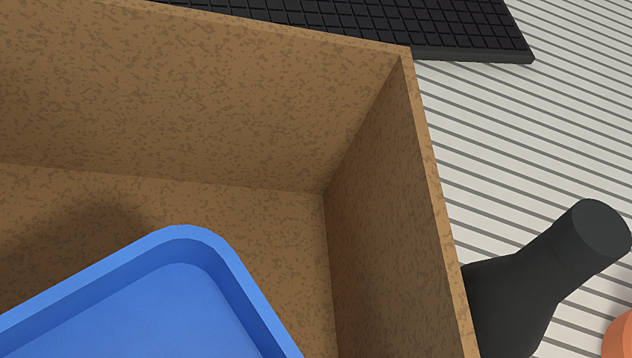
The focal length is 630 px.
The distance between the lens and the bottle near (540, 277) is 29.6 cm.
Comparing the point at (4, 76) and the point at (516, 23), the more distant object is the point at (516, 23).
The range from the camera to the point at (309, 243) is 50.0 cm.
Weighing the point at (7, 154) against the point at (51, 300) for camera distance, the nearer is the point at (51, 300).
